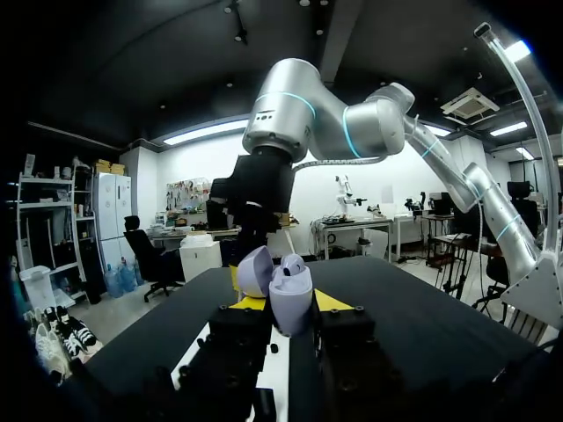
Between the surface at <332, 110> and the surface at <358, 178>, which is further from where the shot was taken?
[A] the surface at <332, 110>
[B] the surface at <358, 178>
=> B
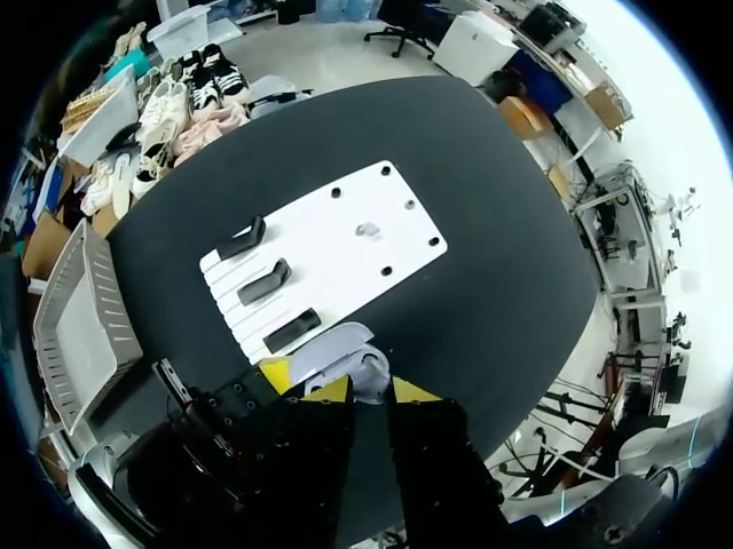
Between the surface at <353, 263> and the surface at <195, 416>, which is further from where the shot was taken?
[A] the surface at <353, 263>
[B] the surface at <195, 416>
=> A
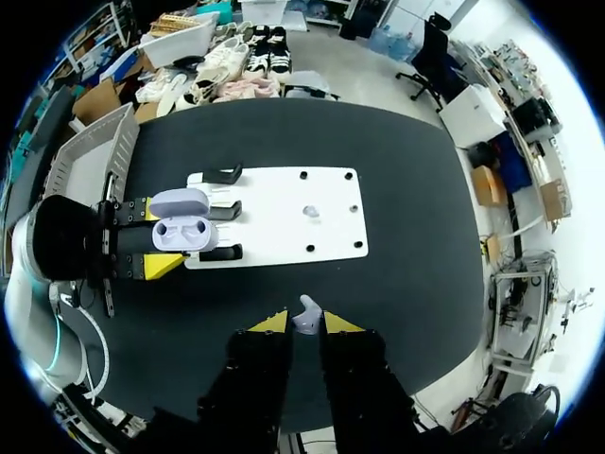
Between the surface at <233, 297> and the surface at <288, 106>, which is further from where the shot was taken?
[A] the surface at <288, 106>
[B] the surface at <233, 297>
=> A
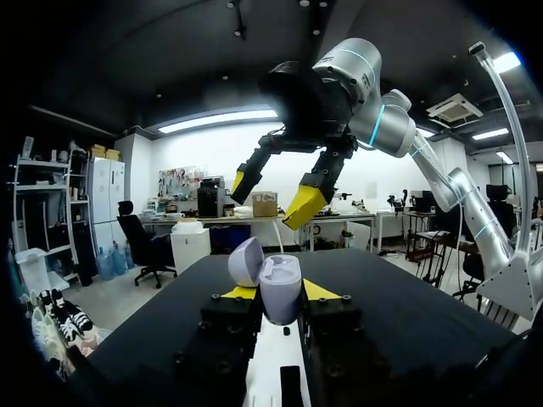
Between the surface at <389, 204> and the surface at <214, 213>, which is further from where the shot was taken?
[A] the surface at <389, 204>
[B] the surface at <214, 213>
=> A
